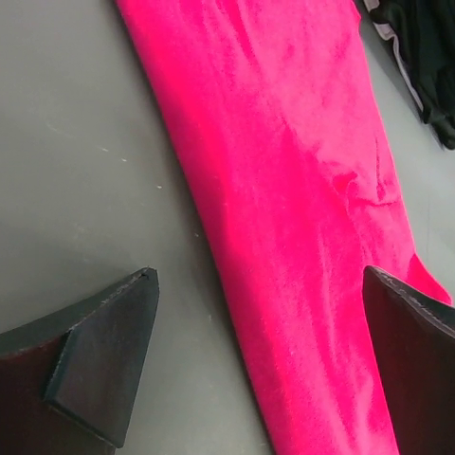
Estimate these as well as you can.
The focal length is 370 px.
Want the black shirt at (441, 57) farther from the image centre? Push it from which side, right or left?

Left

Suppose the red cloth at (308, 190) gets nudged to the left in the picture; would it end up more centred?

Yes

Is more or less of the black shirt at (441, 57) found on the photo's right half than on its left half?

More

